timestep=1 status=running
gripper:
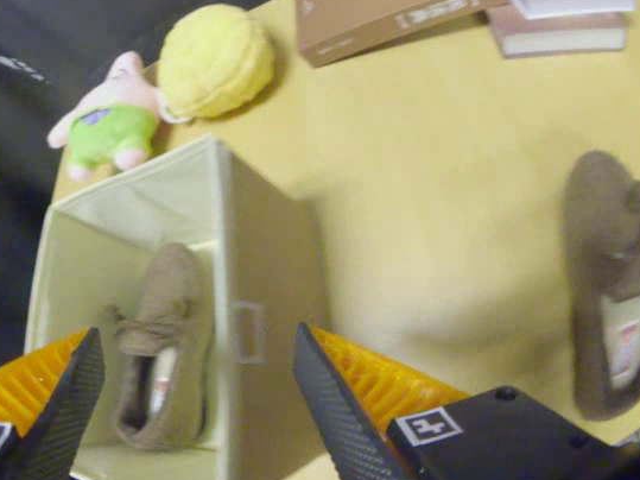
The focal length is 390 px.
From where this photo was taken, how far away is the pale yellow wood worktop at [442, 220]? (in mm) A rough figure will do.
327
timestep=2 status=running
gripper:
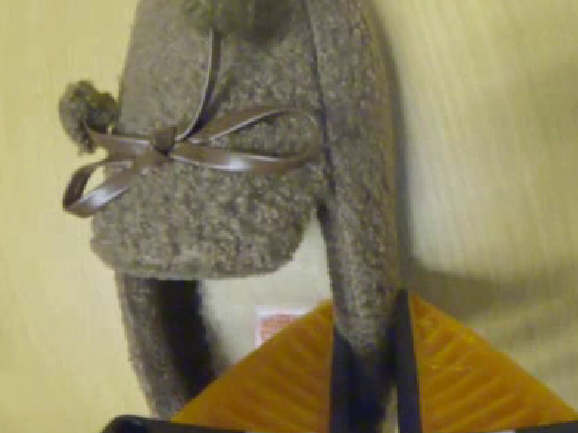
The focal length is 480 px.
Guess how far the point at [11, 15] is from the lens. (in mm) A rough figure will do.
221
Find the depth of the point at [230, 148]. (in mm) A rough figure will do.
121
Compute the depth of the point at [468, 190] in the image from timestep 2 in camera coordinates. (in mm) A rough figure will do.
158
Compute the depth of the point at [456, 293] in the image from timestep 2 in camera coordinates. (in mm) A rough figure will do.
161
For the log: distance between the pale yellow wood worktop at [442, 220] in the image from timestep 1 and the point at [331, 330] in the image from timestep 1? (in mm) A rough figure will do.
140
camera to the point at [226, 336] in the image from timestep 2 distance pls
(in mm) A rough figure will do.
185
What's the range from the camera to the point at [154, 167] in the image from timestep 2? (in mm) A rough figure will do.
126
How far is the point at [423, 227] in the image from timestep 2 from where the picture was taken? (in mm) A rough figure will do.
162
